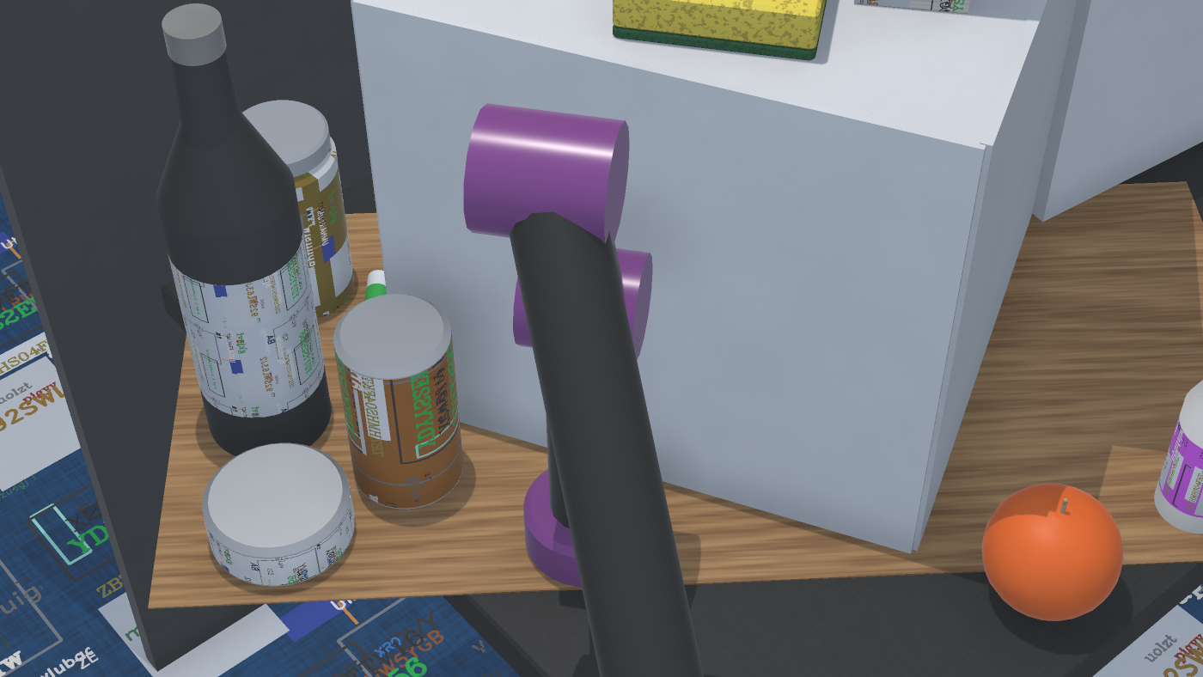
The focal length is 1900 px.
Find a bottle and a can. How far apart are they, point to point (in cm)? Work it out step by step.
Bottle: at (237, 254), depth ≈ 103.1 cm
Can: at (278, 514), depth ≈ 108.1 cm
Offset in the image plane ≈ 14.6 cm
Depth offset = 108.1 − 103.1 = 5.0 cm
Straight-line distance = √(offset in the image plane² + depth offset²) = √(14.6² + 5.0²) = 15.4 cm
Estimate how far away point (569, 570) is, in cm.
107.4
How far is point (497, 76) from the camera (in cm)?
96.2
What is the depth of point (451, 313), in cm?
110.6
